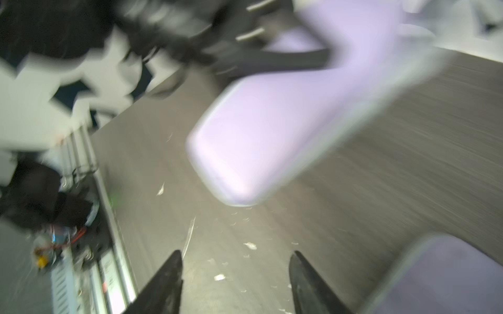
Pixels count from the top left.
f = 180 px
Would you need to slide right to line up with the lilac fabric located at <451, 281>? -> yes
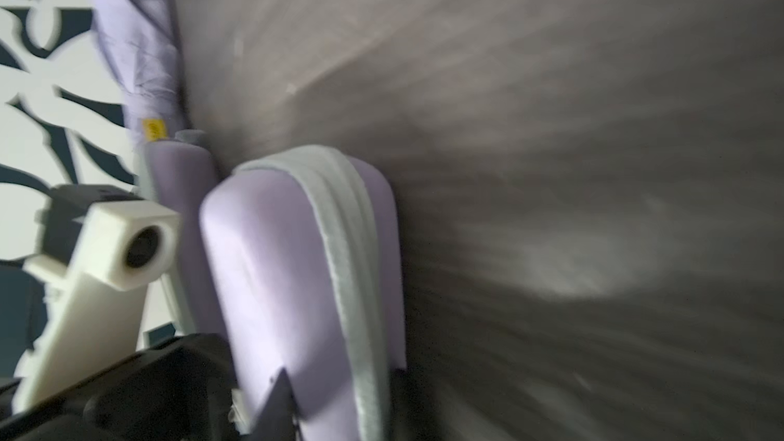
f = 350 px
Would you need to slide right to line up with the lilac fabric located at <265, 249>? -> no
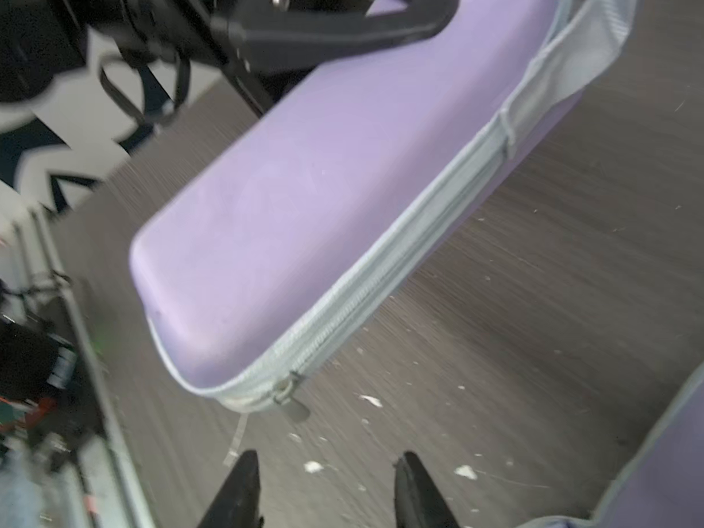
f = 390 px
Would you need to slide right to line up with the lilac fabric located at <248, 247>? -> no
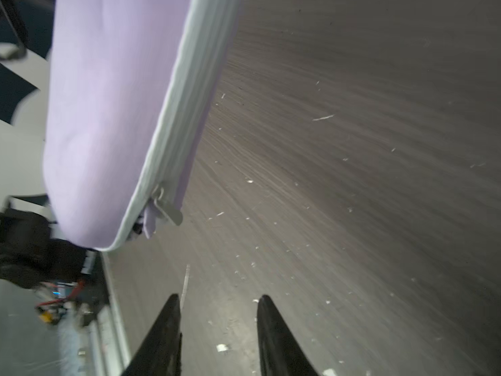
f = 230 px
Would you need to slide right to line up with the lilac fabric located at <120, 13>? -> no
